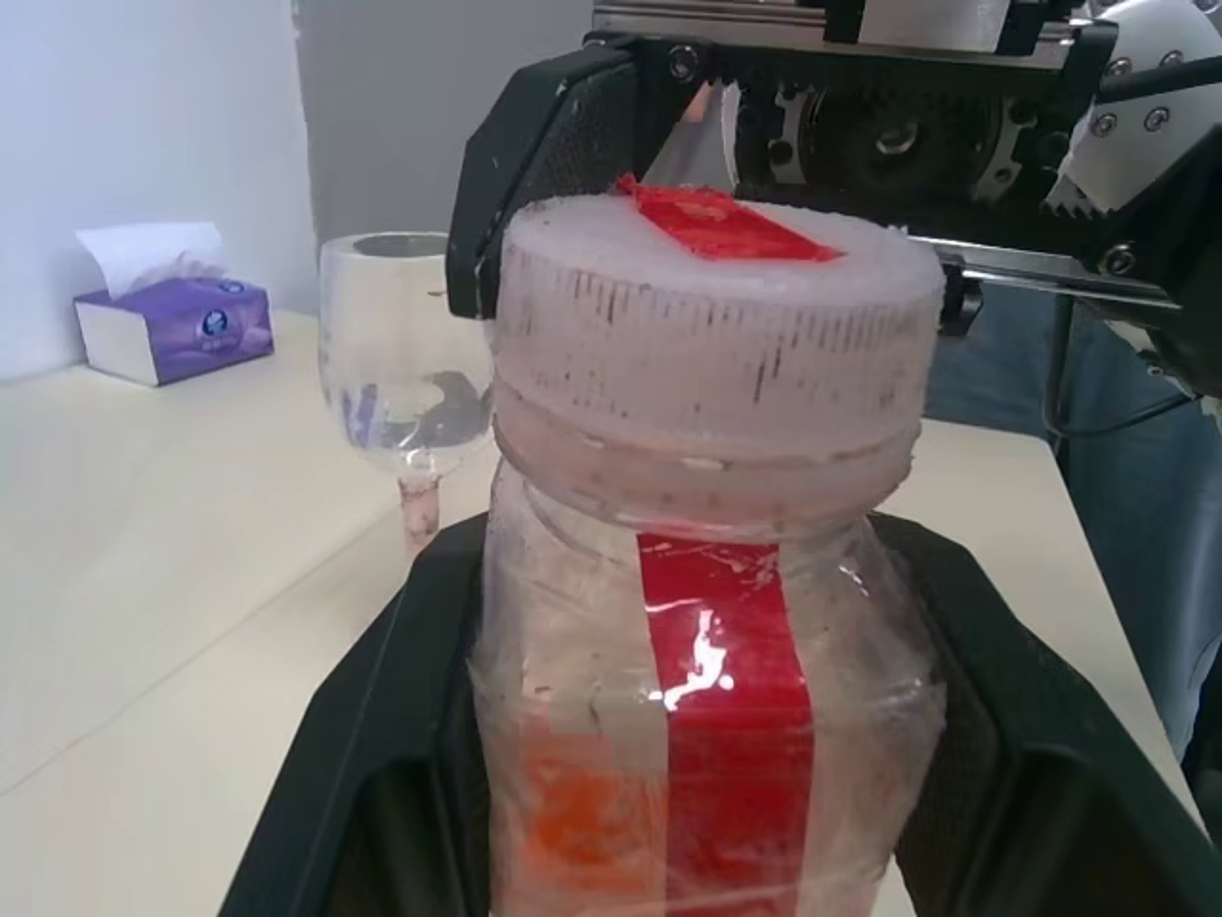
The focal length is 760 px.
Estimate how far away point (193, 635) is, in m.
0.327
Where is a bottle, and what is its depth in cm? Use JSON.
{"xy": [791, 717], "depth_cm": 5.7}
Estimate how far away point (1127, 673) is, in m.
0.324
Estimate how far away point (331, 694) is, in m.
0.066
